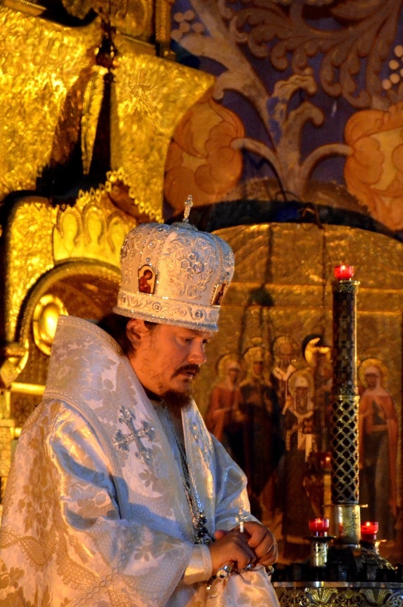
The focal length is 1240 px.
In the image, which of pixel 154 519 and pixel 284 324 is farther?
pixel 284 324

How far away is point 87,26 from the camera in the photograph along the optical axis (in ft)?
21.3

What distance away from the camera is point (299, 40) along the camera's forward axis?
7570mm

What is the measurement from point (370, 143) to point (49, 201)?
2.36 metres

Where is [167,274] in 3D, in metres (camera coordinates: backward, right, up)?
(-3.62, -0.10, 0.08)

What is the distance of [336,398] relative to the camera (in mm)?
5936

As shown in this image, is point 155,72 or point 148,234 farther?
point 155,72

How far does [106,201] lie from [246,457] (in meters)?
1.70

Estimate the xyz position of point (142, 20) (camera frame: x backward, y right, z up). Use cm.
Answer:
(-700, -34, 161)

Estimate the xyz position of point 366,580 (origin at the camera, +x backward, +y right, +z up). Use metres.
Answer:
(-5.31, 0.71, -1.19)

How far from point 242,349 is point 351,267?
1265mm

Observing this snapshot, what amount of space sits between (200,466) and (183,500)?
171 mm

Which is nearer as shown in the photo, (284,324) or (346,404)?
(346,404)

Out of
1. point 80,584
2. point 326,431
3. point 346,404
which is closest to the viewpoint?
point 80,584

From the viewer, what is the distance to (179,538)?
137 inches

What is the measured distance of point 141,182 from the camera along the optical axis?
6818 millimetres

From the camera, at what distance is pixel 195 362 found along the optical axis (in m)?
3.56

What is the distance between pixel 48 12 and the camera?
6416mm

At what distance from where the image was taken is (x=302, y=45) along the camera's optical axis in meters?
7.57

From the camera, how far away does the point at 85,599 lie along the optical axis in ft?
10.5

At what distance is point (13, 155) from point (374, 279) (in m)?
2.38

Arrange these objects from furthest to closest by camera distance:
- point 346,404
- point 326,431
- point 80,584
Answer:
point 326,431
point 346,404
point 80,584

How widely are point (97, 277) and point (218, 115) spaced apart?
1551 mm
